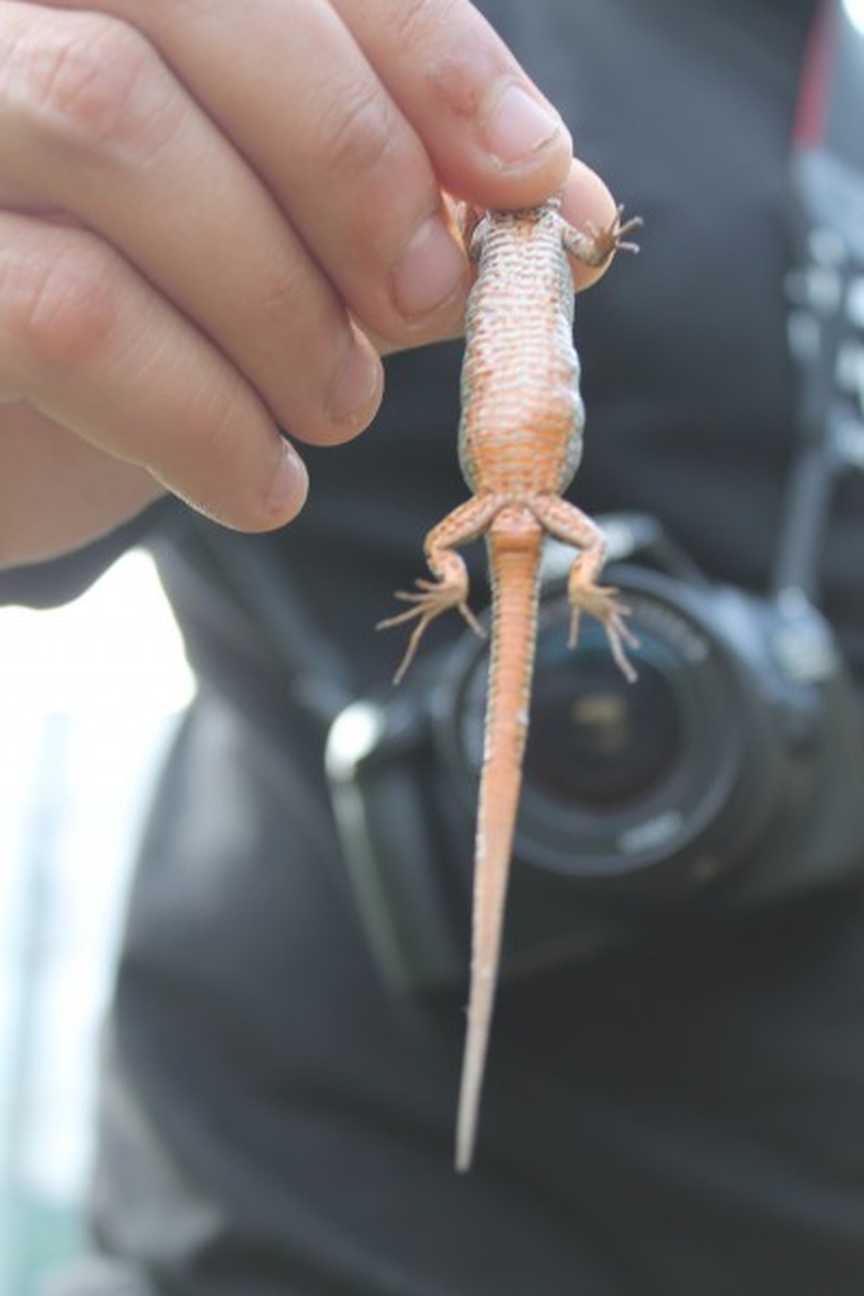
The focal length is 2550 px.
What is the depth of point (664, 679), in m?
0.52
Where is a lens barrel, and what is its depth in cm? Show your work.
Pixel: (636, 741)
Edges: (528, 862), (757, 612)
Size in pixels = sqrt((757 - 528)^2 + (862 - 612)^2) = 339 px
True size: about 6.9 cm
Depth = focal length * true size / size in pixels = 2550 * 6.9 / 339 = 51.9 cm
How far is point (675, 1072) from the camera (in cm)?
57.1
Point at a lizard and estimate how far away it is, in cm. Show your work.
Pixel: (517, 525)
Edges: (465, 1165), (543, 206)
Size in pixels = sqrt((543 - 465)^2 + (1165 - 206)^2) = 962 px
True size: about 12.3 cm
Depth = focal length * true size / size in pixels = 2550 * 12.3 / 962 = 32.6 cm
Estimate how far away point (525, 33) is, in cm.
64.3
